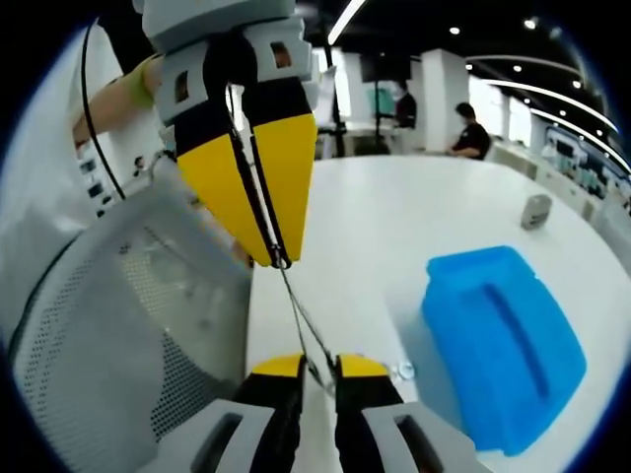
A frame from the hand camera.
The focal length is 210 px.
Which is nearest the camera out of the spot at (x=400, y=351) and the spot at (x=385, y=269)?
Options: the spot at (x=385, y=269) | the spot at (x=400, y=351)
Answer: the spot at (x=400, y=351)
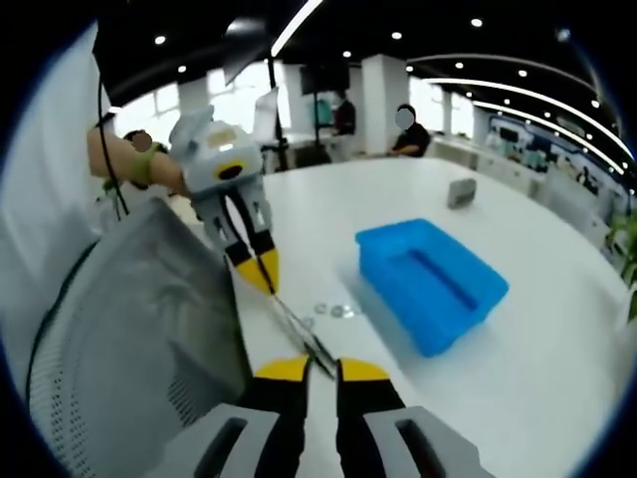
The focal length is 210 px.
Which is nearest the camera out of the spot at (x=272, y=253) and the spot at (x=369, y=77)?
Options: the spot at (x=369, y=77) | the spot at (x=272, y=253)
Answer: the spot at (x=272, y=253)
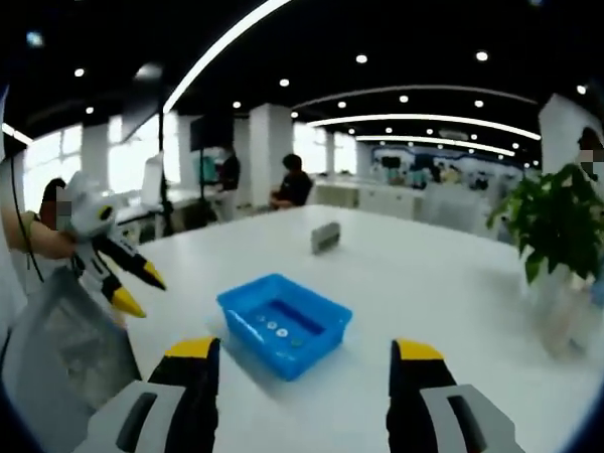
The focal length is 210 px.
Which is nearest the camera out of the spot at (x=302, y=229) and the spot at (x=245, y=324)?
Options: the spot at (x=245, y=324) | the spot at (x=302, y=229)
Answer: the spot at (x=245, y=324)
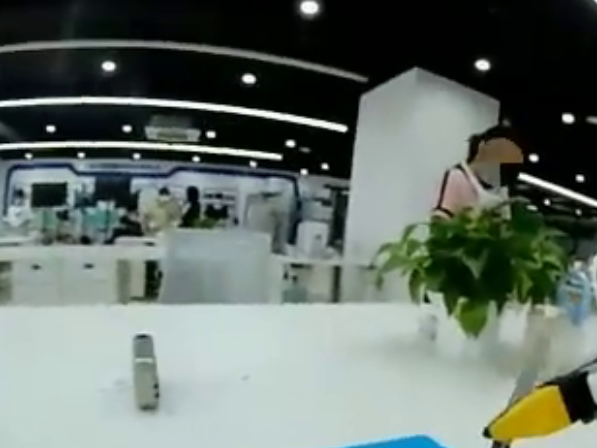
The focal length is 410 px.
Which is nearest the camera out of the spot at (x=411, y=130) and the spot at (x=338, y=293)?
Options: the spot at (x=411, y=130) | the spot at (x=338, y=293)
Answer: the spot at (x=411, y=130)
